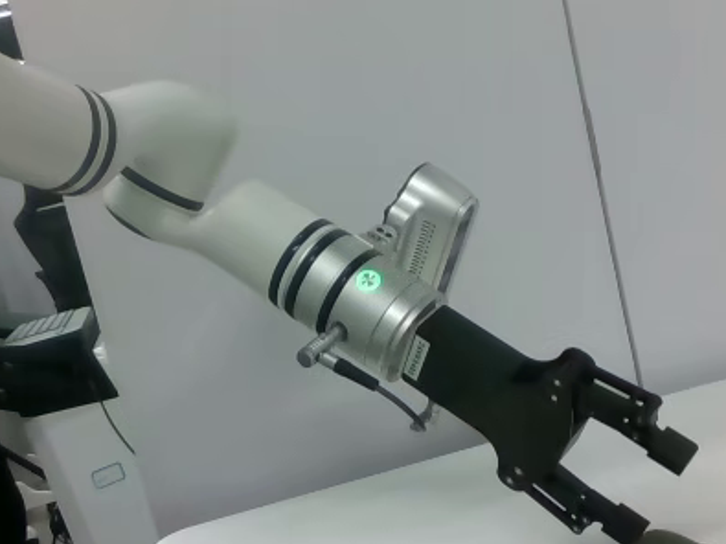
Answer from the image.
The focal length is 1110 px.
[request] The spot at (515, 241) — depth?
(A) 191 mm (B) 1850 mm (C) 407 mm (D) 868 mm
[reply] D
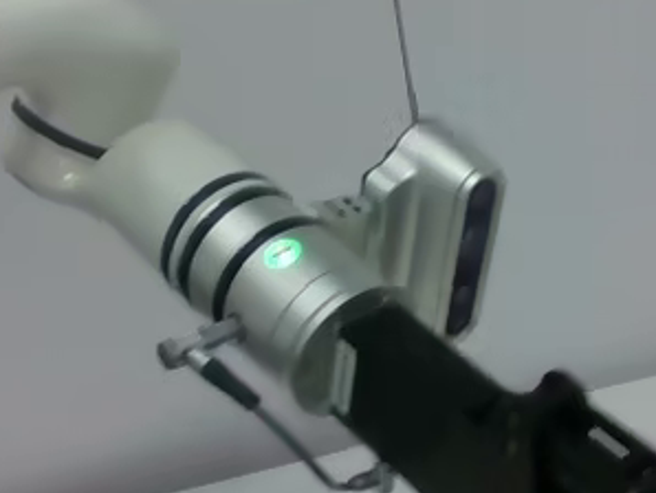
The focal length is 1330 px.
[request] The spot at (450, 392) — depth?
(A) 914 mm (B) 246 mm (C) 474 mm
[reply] C
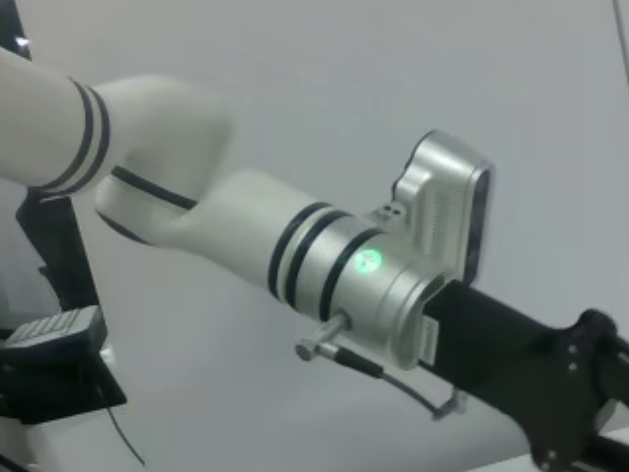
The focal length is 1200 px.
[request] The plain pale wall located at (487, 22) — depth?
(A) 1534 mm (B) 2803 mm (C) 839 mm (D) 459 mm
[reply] C
